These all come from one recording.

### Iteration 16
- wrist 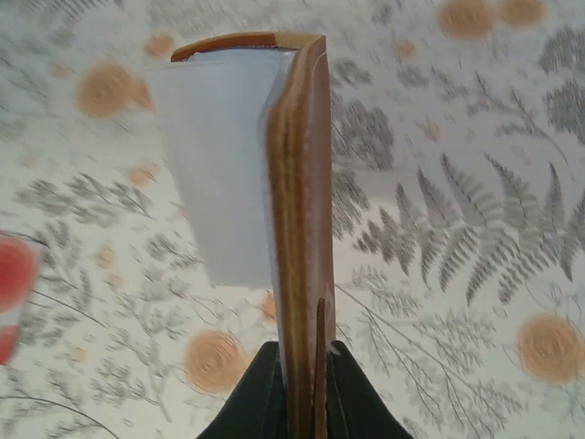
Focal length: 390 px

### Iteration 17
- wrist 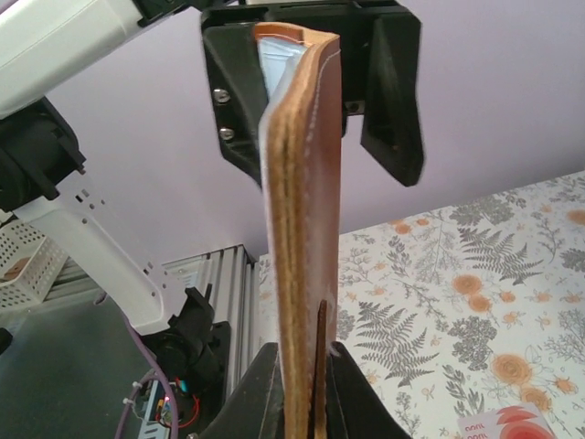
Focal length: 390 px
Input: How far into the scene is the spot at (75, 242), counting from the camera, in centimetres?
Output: 39.6 cm
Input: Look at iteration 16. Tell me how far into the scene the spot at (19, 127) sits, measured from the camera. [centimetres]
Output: 30.7 cm
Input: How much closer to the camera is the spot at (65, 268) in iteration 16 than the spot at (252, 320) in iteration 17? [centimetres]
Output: 36.7 cm
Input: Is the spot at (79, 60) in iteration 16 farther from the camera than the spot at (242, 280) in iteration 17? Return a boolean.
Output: false
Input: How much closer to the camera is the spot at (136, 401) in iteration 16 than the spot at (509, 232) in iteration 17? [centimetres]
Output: 38.6 cm
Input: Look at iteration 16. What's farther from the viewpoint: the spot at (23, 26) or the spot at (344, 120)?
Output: the spot at (23, 26)
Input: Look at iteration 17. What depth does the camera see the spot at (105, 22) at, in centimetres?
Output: 26.7 cm
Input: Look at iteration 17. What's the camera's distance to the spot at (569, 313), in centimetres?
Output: 49.6 cm
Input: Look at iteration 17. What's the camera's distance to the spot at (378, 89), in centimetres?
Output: 17.8 cm
